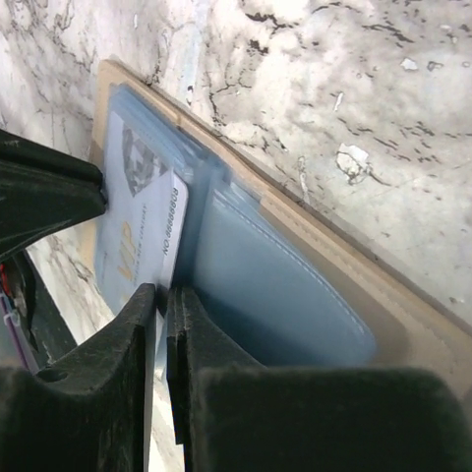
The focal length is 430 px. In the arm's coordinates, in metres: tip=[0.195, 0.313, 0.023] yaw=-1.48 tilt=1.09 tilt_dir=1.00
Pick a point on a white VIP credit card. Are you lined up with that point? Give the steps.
White VIP credit card: pixel (140, 225)
Where the gripper would land if lowered vertically: (192, 284)
Offset right in the picture ~ -0.015 m
Offset up in the picture ~ 0.020 m
Picture right, in the arm's axes = (cos(yaw), sin(yaw)) = (cos(-1.48), sin(-1.48)) = (0.091, -0.996)
Picture up, in the arm's axes = (-sin(yaw), cos(yaw)) = (0.996, 0.091)
Move = offset right * picture right + offset up * picture up = -0.015 * (0.091, -0.996) + 0.020 * (0.996, 0.091) = (0.019, 0.017) m
New position = tip + move = (0.195, 0.313) + (0.019, 0.017) = (0.214, 0.330) m
Distance to move = sqrt(0.019**2 + 0.017**2) = 0.025 m
Lined up (within 0.02 m)? 0.025 >= 0.02, so no
